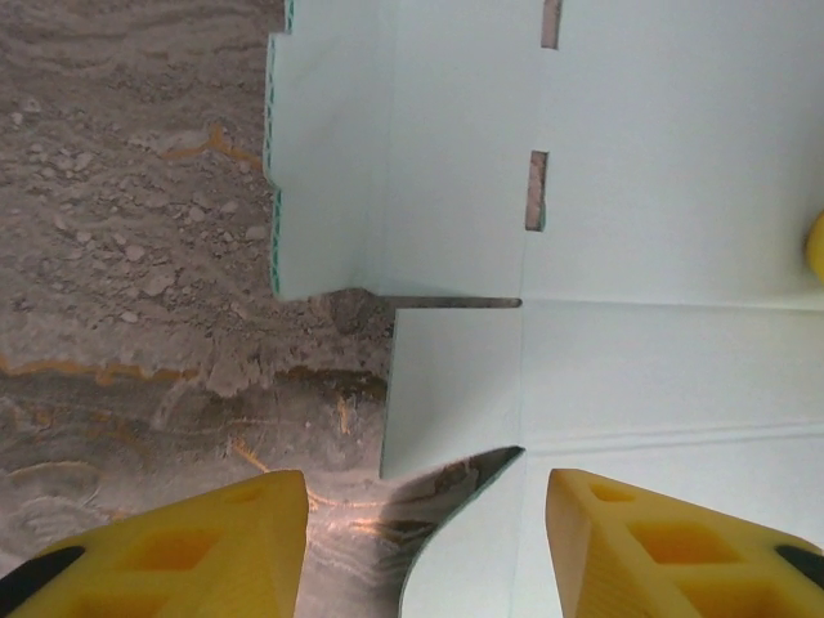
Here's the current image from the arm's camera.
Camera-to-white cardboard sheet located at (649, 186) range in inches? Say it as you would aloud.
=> six inches
